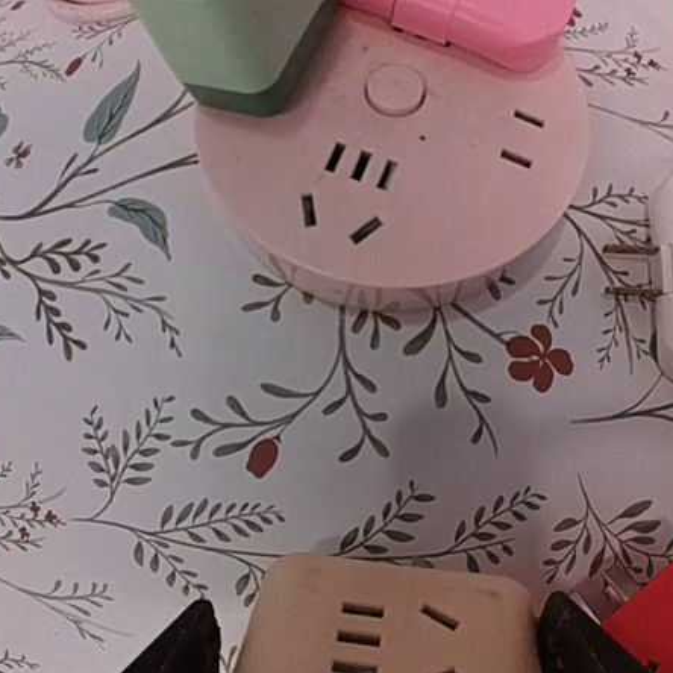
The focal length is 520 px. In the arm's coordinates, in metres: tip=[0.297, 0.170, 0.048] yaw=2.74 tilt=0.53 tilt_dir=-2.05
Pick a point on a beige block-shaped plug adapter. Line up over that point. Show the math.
Beige block-shaped plug adapter: at (355, 643)
Spot straight below the gripper: (377, 626)
Offset right in the image ≈ -0.005 m
Offset up in the image ≈ 0.003 m
Image right, in the arm's axes = (cos(yaw), sin(yaw)) = (cos(2.74), sin(2.74)) = (-0.920, 0.391)
Image up, in the arm's axes = (-sin(yaw), cos(yaw)) = (-0.391, -0.920)
Move = offset right × image right + offset up × image up = -0.005 × (-0.920, 0.391) + 0.003 × (-0.391, -0.920) = (0.003, -0.005) m
Goal = tip + move = (0.297, 0.170) + (0.003, -0.005) = (0.300, 0.165) m
Distance to move = √(0.003² + (-0.005)²) = 0.006 m
Lined up to begin with (within 0.02 m)? 0.006 < 0.02, so yes
